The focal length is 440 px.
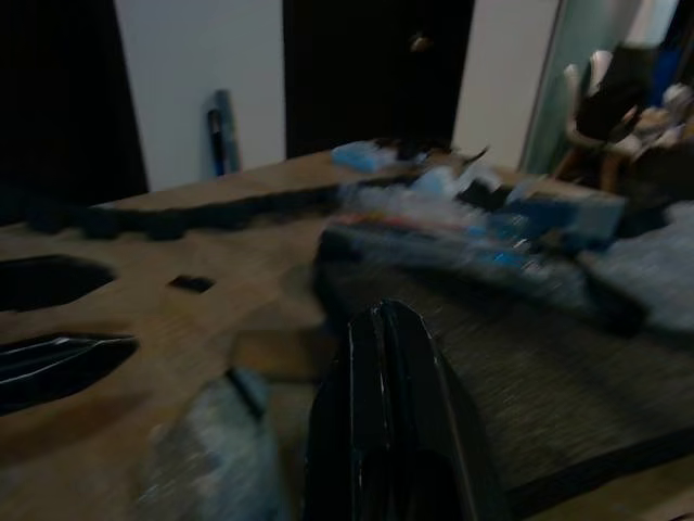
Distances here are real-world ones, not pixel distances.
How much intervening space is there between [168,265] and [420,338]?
307 mm

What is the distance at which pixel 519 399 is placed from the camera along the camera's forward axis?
0.491 feet

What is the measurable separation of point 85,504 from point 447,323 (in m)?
0.163

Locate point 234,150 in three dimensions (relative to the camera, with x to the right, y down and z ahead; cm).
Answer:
(-23.2, -21.1, 88.7)

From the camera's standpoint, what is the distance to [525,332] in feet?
0.605

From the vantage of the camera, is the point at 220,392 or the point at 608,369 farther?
the point at 220,392

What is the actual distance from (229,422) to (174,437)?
0.025m

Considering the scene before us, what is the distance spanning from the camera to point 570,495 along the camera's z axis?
133 millimetres

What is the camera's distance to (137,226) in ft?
1.290

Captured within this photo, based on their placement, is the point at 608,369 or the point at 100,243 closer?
the point at 608,369

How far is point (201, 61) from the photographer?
2.682ft

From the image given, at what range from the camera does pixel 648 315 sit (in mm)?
198

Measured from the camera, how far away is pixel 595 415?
0.146 m

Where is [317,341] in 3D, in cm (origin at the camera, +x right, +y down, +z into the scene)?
(-2.0, 5.2, 26.8)

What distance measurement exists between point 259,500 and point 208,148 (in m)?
0.813

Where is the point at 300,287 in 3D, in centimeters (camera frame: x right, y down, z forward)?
(-3.6, 2.3, 32.5)

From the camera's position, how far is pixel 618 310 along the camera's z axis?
0.666 feet

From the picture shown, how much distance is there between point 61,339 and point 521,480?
0.185 meters

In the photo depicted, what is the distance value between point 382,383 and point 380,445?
12 millimetres

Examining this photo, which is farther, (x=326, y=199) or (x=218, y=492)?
(x=326, y=199)

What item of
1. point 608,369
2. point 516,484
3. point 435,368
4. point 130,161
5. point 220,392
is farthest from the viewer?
point 130,161

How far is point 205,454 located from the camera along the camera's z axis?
19.4cm

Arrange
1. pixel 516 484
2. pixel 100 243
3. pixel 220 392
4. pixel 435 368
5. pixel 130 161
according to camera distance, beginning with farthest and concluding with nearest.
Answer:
pixel 130 161 → pixel 100 243 → pixel 220 392 → pixel 516 484 → pixel 435 368
